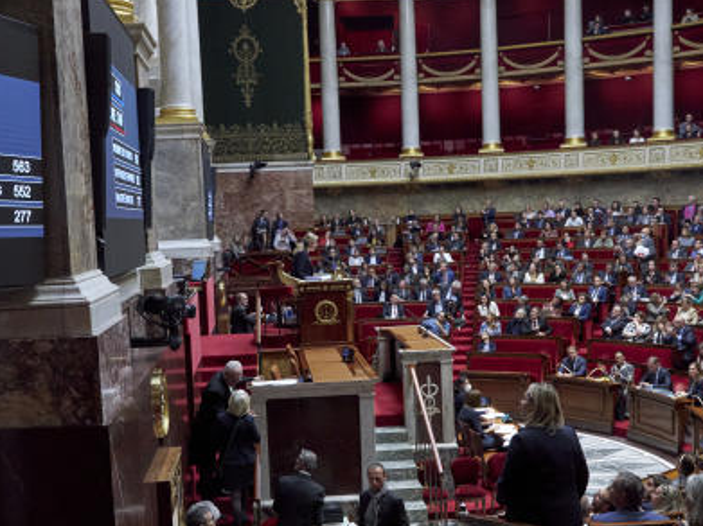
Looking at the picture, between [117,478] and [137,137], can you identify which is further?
[137,137]

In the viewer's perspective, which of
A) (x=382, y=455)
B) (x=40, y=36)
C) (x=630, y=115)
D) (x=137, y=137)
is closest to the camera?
(x=40, y=36)

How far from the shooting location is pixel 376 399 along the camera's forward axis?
11.6m

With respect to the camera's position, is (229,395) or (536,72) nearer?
(229,395)

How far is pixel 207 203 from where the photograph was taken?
13.3 m

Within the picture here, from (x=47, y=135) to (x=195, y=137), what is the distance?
7480 mm

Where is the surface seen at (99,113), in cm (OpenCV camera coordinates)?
(-123, -73, 422)

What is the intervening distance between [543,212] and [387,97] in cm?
982

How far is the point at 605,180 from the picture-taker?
26.3 metres

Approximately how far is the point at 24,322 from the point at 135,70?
277 cm

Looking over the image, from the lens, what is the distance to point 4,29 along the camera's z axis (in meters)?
3.48

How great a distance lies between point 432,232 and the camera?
24.6 metres

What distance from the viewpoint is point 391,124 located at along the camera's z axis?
3233cm

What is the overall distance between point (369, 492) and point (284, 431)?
232 cm

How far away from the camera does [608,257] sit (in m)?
20.6

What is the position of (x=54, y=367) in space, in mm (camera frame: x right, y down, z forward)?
(-1301, 458, 3732)

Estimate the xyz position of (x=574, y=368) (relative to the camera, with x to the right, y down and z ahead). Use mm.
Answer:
(3868, 1846, 14826)

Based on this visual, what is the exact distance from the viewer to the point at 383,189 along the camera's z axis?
28.0 meters

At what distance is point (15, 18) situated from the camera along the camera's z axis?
365 centimetres

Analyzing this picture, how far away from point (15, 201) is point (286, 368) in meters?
7.25

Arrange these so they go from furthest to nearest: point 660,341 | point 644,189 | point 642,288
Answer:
1. point 644,189
2. point 642,288
3. point 660,341

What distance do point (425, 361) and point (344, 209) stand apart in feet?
58.5
